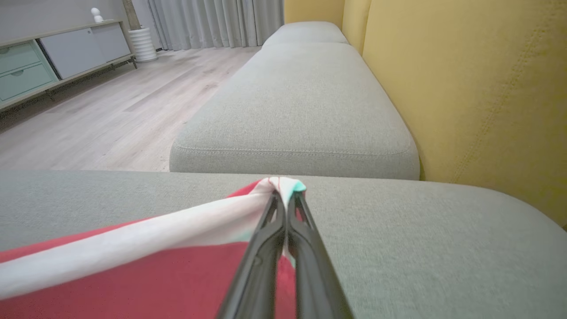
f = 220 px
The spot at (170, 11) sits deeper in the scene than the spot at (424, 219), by 106.9 inches.
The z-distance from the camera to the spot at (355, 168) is 17.0 inches.
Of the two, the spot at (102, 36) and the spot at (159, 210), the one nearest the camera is the spot at (159, 210).
